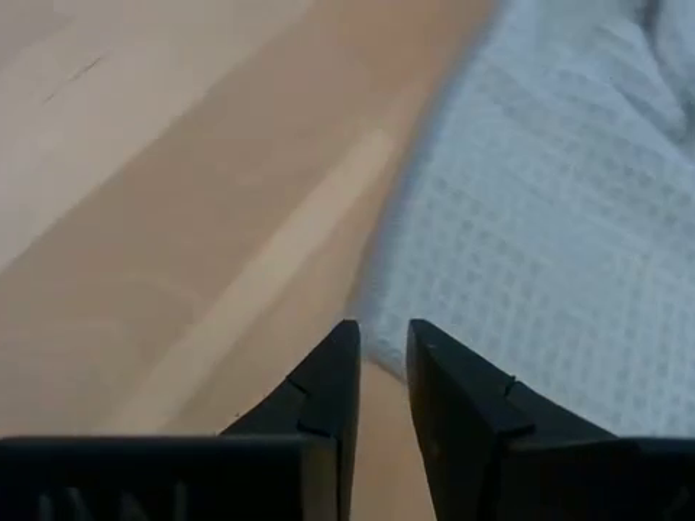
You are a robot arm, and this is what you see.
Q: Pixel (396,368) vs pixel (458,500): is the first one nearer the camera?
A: nope
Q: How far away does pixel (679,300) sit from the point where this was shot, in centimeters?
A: 17.2 cm
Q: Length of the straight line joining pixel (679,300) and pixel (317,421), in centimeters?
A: 16.7 cm
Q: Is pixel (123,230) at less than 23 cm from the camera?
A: yep
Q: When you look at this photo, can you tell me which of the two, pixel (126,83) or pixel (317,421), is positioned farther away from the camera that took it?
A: pixel (126,83)
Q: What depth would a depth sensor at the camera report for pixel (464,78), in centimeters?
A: 17.2 cm
